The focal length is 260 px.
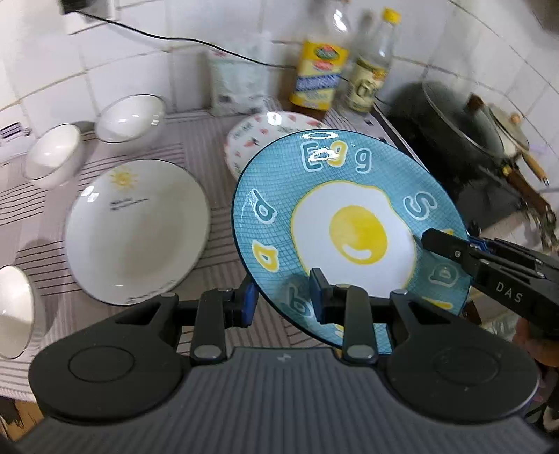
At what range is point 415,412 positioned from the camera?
0.04 metres

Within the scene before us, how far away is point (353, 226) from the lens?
8.11 inches

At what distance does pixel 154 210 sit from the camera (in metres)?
0.31

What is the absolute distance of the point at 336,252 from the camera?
19.0 centimetres

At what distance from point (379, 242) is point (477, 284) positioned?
0.294ft

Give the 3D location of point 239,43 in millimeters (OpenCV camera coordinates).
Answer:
(-66, -277, 347)

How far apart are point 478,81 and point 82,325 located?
1151 mm

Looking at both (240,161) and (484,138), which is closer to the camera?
(240,161)

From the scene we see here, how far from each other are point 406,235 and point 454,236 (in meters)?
0.04

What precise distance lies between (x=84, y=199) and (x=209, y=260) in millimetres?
195

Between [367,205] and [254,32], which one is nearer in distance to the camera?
[367,205]

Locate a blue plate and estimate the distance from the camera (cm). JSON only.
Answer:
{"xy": [349, 227], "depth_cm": 20.5}

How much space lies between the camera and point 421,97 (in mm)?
479

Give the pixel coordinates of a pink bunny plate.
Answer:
[272, 136]

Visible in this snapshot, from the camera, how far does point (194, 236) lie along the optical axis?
29.0 cm

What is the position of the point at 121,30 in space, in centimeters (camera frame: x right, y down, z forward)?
(-23.9, -28.0, 26.0)

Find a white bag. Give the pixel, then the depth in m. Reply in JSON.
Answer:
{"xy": [237, 83], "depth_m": 0.383}

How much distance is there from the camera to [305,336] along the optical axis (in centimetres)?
28.3

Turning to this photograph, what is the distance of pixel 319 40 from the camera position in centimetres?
34.3

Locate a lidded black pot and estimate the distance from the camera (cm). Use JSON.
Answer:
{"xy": [454, 129], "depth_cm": 41.3}

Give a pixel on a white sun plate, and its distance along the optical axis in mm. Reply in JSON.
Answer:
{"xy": [136, 231], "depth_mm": 289}

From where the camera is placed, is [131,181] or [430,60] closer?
[131,181]
